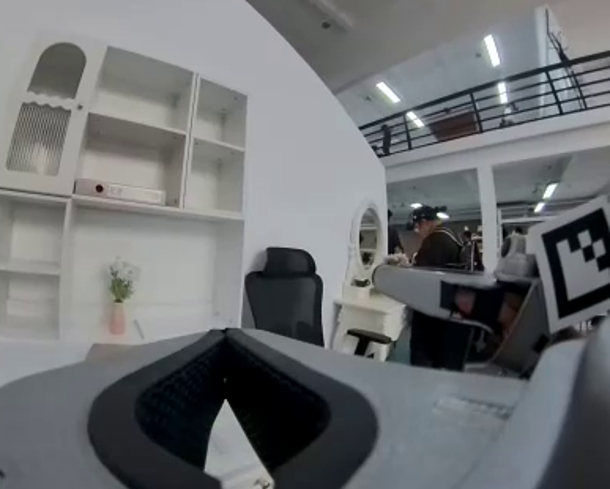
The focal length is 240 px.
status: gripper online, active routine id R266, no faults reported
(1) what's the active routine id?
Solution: the active routine id is R266.
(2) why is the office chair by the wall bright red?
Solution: it's not red, it's black.
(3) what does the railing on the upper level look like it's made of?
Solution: it looks like it's made of black metal.
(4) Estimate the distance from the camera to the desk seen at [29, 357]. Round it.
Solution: The z-distance from the camera to the desk seen at [29, 357] is 36 centimeters.
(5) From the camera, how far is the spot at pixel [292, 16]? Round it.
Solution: The distance between the lens and the spot at pixel [292, 16] is 378 centimeters.
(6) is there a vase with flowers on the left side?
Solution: yes, there's a small vase with flowers in front of the white shelving.
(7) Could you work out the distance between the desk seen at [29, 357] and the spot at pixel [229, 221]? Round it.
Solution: Going straight from the desk seen at [29, 357] to the spot at pixel [229, 221] covers 98 centimeters.
